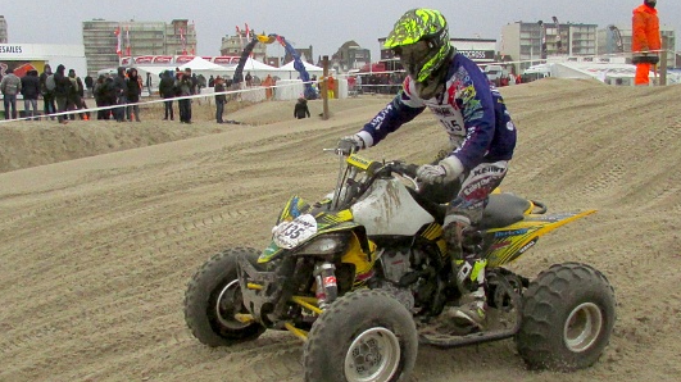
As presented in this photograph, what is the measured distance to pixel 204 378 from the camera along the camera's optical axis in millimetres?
4886

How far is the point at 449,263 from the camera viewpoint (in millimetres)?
5035

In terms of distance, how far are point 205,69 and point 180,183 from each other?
27.8 m

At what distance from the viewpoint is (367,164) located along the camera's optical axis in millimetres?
4816

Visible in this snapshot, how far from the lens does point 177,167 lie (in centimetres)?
1194

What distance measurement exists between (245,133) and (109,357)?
10.5 m

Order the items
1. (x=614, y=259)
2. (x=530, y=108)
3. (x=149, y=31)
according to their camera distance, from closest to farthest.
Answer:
(x=614, y=259)
(x=530, y=108)
(x=149, y=31)

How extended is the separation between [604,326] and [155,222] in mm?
4801

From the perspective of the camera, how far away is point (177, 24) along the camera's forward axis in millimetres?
60786

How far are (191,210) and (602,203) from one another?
413 cm

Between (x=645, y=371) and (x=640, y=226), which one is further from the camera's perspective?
(x=640, y=226)

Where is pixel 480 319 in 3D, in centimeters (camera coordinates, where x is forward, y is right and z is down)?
(495, 80, 74)

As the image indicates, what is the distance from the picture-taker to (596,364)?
198 inches

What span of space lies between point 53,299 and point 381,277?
302 centimetres

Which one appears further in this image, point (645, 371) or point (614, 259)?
point (614, 259)

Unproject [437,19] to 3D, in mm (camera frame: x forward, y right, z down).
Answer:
(4985, 566, -1000)

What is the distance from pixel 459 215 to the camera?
4856 mm

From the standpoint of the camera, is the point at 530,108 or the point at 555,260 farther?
the point at 530,108

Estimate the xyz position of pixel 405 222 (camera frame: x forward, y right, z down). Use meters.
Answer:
(4.78, 0.36, 0.18)

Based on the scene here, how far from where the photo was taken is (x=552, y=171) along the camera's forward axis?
973 cm

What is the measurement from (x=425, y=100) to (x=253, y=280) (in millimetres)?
1536

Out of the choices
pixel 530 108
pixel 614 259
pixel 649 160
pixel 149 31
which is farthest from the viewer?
pixel 149 31

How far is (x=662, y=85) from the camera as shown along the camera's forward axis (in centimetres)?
1445
